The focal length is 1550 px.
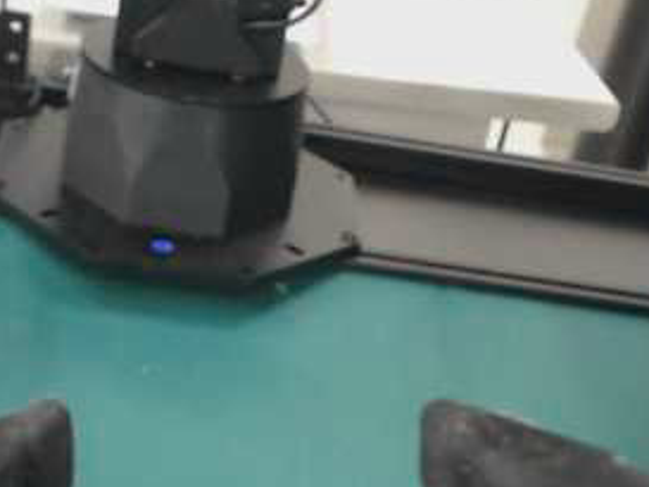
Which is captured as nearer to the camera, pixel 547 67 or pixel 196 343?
pixel 196 343

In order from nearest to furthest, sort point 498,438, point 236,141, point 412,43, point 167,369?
point 498,438, point 167,369, point 236,141, point 412,43

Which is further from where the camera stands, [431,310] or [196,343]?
[431,310]

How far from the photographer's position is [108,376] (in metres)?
0.712

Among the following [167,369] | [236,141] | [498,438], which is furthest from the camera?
[236,141]

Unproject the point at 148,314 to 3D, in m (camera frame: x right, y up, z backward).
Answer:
(-0.088, -0.036, -0.773)

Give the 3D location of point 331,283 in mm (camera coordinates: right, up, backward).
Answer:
(4, -22, -842)

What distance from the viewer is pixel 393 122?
1.322 metres

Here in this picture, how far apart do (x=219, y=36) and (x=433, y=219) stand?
21.7cm

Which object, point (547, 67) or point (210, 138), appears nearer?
point (210, 138)

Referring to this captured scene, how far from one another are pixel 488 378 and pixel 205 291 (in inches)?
6.03

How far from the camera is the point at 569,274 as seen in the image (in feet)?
2.985

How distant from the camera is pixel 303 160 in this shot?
0.935 meters

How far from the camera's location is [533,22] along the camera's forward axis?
1.529 metres

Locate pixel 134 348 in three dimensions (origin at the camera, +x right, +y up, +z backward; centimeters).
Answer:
(-9.2, -5.0, -74.1)

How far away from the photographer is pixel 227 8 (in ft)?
2.549

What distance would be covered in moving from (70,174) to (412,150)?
0.248 metres

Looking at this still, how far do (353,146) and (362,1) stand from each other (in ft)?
1.695

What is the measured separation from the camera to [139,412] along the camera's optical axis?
0.689m

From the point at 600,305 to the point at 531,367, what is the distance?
0.098m

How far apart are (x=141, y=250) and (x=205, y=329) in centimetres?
5.9

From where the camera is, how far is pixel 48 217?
812 mm

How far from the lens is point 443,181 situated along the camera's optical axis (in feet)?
3.280
